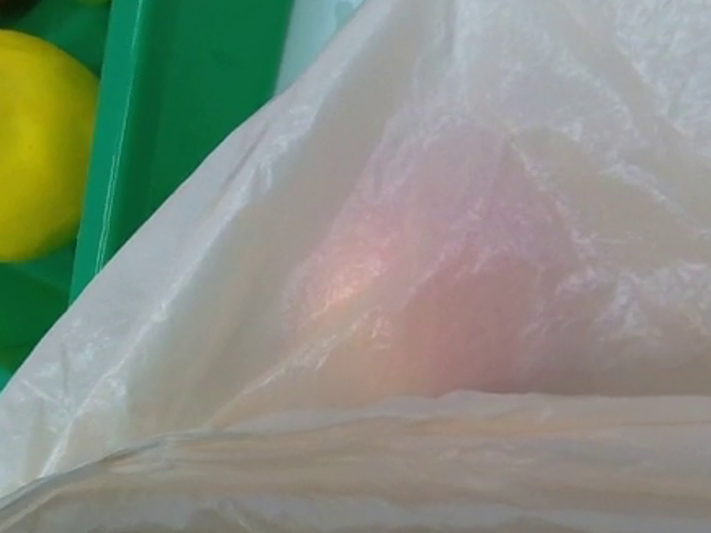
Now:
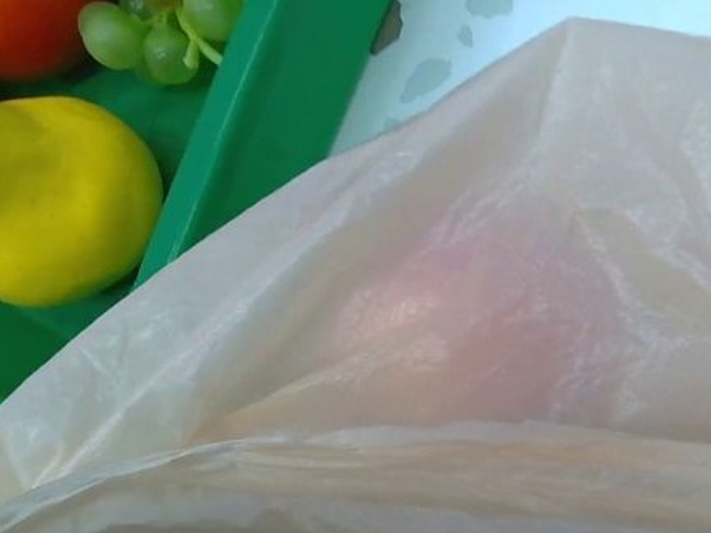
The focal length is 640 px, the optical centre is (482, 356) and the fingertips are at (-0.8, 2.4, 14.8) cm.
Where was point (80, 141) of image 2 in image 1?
[13, 76]
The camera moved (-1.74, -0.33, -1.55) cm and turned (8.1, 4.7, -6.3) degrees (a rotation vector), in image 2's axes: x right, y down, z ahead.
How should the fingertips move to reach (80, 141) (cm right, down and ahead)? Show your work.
Match in image 1: (13, 76)
Lens distortion: small
Without the rotation = (13, 76) rotated by (-8.1, -4.7, 6.3) degrees = (-13, 113)
Parallax in x = -13 − 80 = -93 px
Pixels from centre = -13 − 482 = -495 px
Depth = (focal length × move right − pixels from centre × move ahead) / parallax = (640 × (-1.74) − (-495) × (-1.55)) / (-93) = (-1113.6 − 767.25) / (-93) = -1880.85 / (-93) = 20.2 cm
Right of the camera ≈ -12.9 cm
Down from the camera ≈ -6.9 cm
From the fingertips = (right, down, depth) − fingertips = (-12.9, -6.9, 20.2) − (-0.8, 2.4, 14.8) = (-12.1, -9.3, 5.4) cm
Would closing now pinch that exact spot? no
